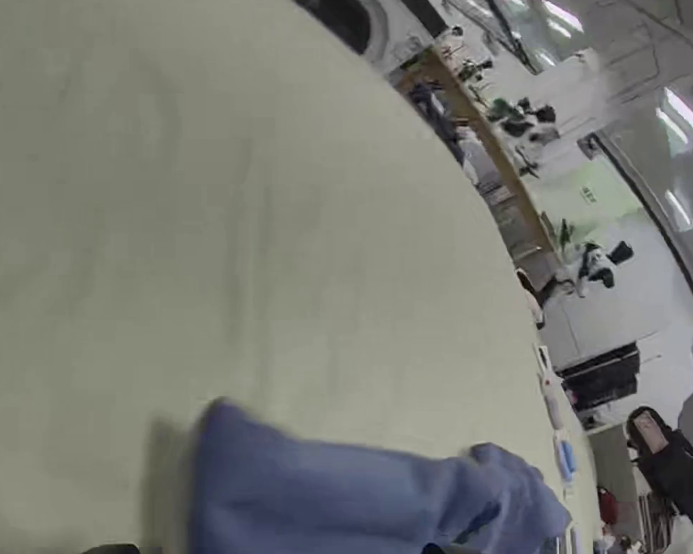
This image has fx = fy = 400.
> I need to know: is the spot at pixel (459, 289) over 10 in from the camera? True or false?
true
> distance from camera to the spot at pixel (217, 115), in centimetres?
about 24.9 cm
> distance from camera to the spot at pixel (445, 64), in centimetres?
about 145.7 cm
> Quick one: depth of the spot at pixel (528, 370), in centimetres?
about 73.0 cm
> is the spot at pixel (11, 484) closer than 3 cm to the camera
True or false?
false
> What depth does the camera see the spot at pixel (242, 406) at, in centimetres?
about 15.6 cm
